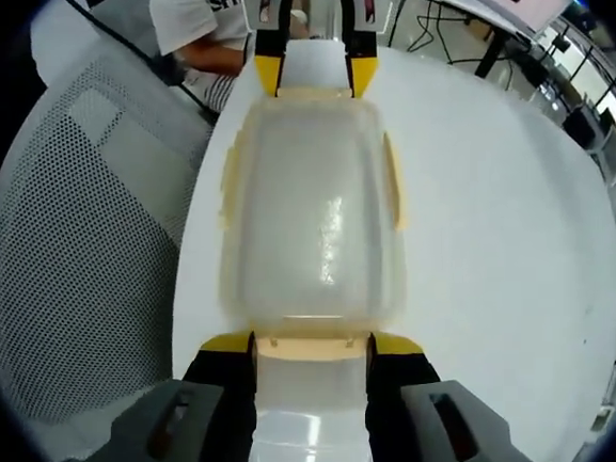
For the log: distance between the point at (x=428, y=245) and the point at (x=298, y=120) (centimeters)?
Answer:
16.4 cm.
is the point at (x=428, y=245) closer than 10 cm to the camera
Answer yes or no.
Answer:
No.
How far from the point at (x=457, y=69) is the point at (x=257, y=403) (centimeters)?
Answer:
54.7 cm.
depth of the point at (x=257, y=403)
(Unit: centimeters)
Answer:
13.4 cm.
